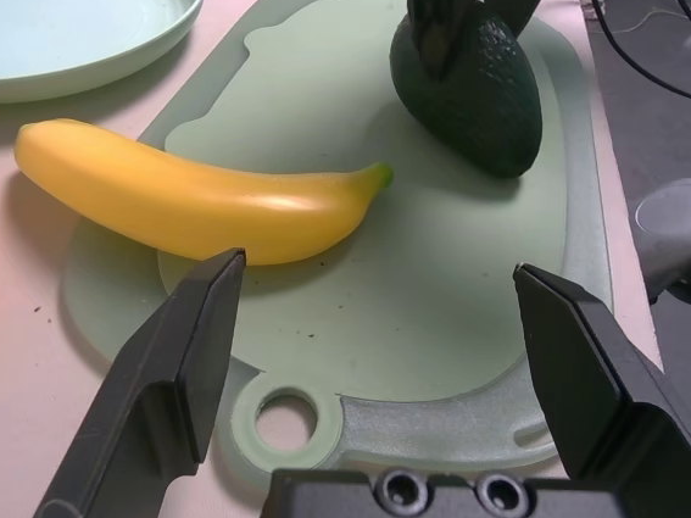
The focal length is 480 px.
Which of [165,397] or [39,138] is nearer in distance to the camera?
[165,397]

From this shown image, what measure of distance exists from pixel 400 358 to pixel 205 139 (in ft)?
0.458

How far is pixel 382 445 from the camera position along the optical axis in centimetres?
14.9

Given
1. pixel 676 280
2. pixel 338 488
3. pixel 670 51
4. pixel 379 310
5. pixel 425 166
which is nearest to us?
pixel 338 488

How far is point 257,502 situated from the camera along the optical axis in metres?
0.139

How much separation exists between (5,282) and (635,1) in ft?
8.561

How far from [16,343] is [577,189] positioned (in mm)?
241

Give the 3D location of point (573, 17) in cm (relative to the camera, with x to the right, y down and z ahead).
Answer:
(16.6, -17.6, 34.3)

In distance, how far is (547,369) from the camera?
10.6 cm

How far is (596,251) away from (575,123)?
0.093 metres

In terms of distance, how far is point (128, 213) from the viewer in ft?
0.547

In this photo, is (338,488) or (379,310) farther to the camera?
(379,310)

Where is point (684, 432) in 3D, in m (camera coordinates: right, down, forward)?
(0.052, 0.027, 0.074)

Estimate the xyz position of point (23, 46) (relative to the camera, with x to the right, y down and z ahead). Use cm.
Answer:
(-17.8, -11.8, 25.8)

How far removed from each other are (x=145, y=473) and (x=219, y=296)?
35 millimetres

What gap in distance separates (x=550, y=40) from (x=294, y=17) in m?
0.172

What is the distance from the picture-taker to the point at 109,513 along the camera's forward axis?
0.063m

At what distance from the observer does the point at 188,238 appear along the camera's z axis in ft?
0.549

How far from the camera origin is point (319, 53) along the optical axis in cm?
28.3

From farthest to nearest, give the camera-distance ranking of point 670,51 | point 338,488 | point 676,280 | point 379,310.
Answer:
point 670,51
point 676,280
point 379,310
point 338,488

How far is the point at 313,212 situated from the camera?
0.174 m

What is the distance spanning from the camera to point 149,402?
0.243 ft

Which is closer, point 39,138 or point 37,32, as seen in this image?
point 39,138
